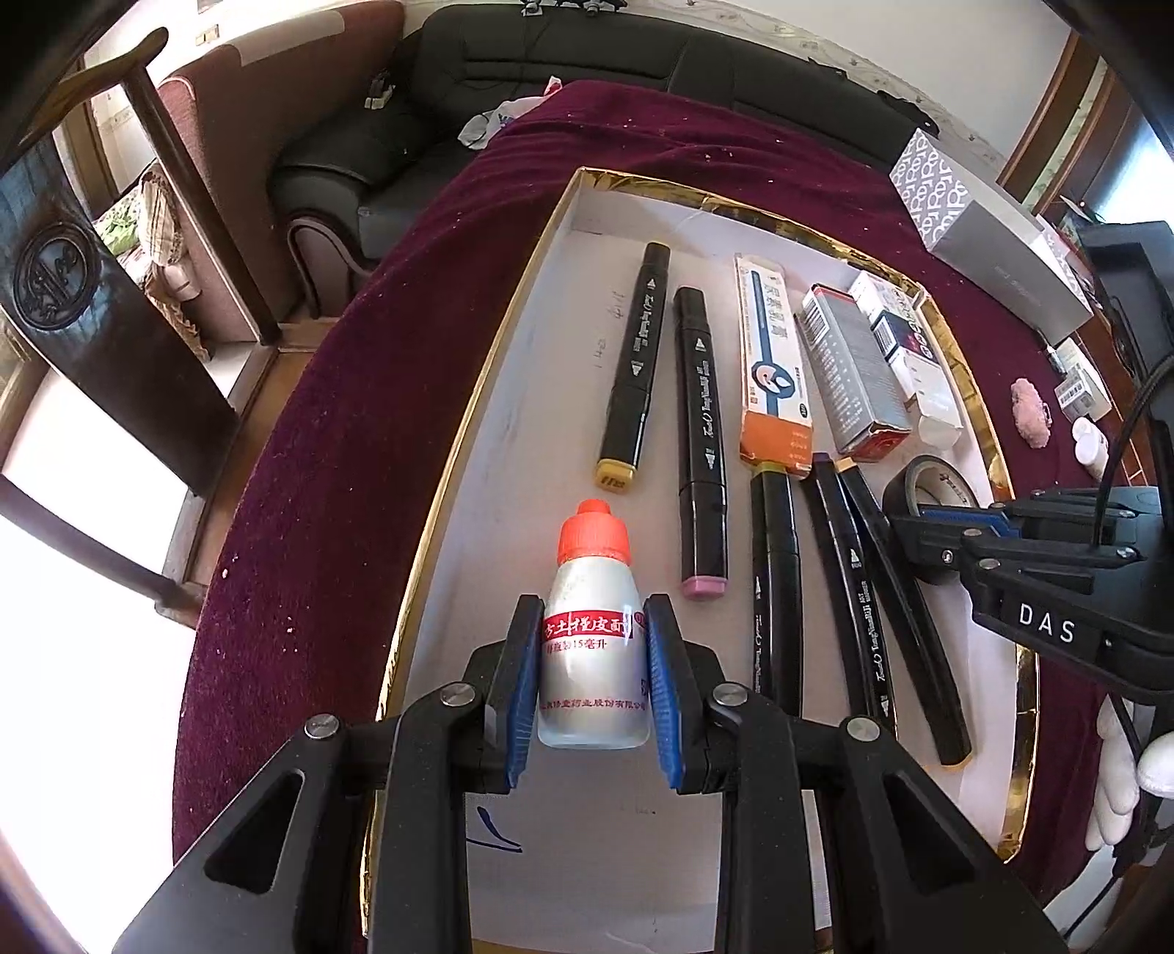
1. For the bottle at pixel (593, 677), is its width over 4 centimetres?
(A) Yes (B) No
B
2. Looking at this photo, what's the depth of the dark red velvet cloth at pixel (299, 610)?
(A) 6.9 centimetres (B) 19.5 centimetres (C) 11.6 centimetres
C
